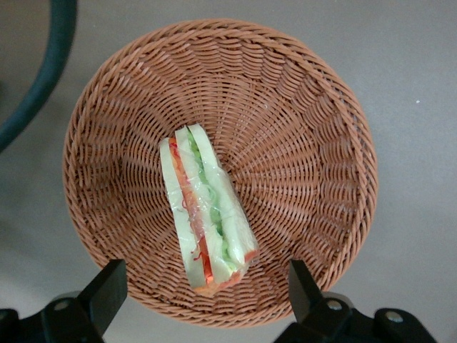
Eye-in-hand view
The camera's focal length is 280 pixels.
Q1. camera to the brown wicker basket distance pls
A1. 10.8 inches

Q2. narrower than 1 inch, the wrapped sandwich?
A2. Nope

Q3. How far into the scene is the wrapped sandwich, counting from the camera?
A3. 7.8 inches

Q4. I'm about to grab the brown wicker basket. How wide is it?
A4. 11.3 inches

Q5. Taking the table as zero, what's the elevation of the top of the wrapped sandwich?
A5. 5.1 inches

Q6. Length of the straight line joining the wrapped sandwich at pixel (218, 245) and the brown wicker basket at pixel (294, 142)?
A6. 5.3 inches

